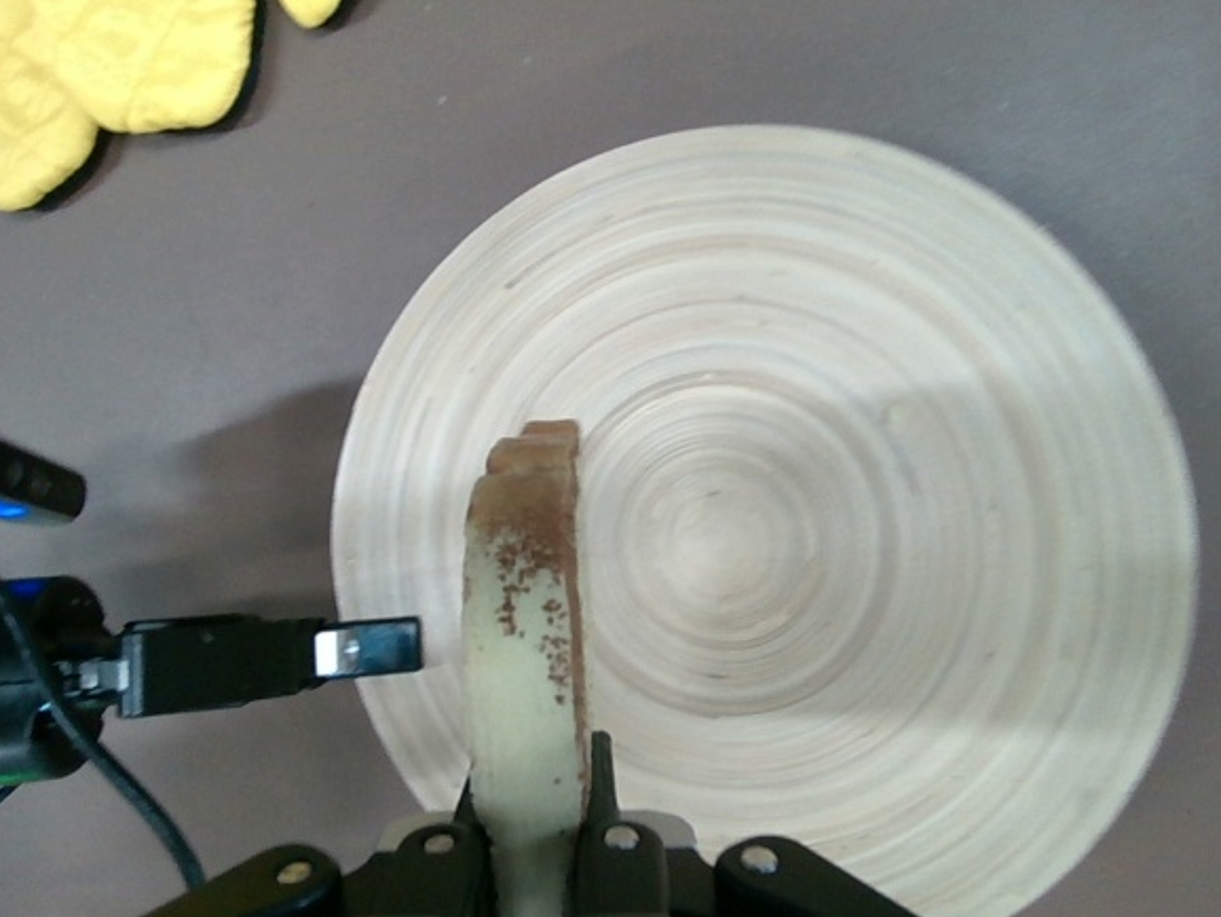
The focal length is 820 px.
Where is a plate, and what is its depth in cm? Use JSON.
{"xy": [873, 499], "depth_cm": 29.3}
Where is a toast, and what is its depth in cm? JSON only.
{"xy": [520, 601], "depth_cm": 11.3}
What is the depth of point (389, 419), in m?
0.32
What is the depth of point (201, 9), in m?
0.34
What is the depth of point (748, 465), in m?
0.30
